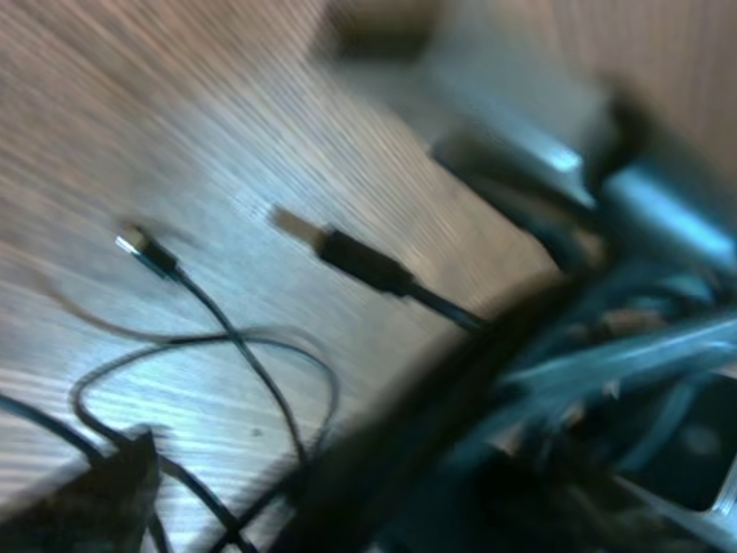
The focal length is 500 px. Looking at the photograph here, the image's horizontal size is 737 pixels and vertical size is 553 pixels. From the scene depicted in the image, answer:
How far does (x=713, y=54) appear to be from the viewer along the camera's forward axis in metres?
0.402

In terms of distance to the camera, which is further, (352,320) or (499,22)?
(352,320)

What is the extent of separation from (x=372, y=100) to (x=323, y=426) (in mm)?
223

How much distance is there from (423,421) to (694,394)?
10.8 centimetres

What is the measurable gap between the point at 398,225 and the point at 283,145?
93mm

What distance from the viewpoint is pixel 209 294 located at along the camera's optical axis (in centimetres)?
22.5

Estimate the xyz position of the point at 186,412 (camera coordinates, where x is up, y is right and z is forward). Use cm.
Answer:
(-7.1, -9.5, 25.6)

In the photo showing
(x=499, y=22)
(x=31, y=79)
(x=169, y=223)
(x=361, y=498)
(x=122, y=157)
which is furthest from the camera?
(x=499, y=22)

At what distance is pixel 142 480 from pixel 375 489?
0.042m

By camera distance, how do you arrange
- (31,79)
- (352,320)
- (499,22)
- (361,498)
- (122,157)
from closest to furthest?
(361,498)
(31,79)
(122,157)
(499,22)
(352,320)

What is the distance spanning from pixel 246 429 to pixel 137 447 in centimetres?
22.1

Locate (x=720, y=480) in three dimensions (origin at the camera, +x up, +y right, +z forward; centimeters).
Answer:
(-5.6, 9.7, 13.8)

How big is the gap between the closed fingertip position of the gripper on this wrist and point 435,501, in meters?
0.018

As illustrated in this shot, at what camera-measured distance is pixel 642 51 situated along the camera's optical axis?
0.338 meters

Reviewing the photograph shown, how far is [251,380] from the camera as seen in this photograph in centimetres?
27.4

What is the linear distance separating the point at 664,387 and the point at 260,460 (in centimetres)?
24.7

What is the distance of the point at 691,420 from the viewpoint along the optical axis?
0.151 metres

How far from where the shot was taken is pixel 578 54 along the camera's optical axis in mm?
296

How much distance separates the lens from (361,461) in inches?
3.68

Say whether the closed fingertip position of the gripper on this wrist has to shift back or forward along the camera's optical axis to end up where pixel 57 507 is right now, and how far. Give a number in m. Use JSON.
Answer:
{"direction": "back", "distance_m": 0.032}

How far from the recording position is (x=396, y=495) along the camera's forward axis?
3.62 inches

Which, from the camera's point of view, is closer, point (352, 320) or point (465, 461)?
point (465, 461)

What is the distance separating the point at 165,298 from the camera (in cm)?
21.1

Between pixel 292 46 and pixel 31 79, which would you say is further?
pixel 292 46

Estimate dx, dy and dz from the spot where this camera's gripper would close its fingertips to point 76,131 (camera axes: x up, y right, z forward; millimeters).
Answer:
(81, -91, 62)

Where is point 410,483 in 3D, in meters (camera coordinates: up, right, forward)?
(-0.039, 0.008, 0.093)

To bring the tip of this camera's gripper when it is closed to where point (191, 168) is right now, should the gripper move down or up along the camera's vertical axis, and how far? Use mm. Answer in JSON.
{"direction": "up", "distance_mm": 75}
